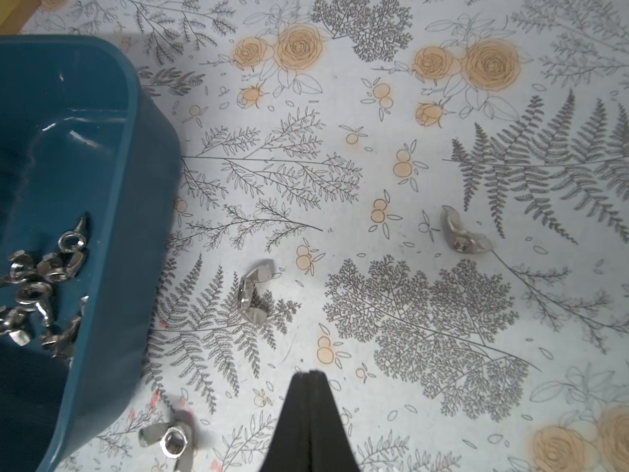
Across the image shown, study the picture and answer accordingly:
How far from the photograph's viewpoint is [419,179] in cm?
18.9

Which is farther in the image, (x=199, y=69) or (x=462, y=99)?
(x=199, y=69)

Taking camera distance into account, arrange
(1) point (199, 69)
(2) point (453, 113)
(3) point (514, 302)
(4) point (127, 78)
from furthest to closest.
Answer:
(1) point (199, 69) → (2) point (453, 113) → (3) point (514, 302) → (4) point (127, 78)

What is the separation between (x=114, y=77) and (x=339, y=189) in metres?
0.17

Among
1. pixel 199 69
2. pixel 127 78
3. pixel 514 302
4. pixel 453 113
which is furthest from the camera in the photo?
pixel 199 69

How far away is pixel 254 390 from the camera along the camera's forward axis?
177 millimetres

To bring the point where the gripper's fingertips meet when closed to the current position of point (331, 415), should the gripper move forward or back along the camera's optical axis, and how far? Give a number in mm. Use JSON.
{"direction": "back", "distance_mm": 24}

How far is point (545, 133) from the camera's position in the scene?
7.33 inches

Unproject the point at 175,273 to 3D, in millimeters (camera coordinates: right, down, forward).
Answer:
(-105, 27, 196)

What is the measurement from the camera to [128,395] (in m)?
0.17

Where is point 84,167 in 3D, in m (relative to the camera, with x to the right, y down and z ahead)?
(-0.192, -0.053, 0.216)

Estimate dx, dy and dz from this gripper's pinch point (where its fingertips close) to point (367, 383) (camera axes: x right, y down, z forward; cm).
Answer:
(3.6, 3.8, 7.6)

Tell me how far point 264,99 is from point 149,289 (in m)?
0.16

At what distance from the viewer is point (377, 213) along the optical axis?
0.19 m

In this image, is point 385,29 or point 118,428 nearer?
point 118,428

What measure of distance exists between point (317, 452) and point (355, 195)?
153 millimetres

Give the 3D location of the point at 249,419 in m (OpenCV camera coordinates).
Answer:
(-0.043, 0.113, 0.174)

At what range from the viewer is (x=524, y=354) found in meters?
0.17

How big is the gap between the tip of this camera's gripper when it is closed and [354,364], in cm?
8.8

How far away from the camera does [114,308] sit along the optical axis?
0.466ft

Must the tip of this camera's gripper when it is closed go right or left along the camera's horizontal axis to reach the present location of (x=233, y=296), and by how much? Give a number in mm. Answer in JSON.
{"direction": "left", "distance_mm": 57}

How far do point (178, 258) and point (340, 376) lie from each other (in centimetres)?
14.1

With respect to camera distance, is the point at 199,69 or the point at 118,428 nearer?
the point at 118,428

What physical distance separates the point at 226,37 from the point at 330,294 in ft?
0.72

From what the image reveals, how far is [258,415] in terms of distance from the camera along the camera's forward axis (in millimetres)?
174

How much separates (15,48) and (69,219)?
0.358ft

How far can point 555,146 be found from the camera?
184 millimetres
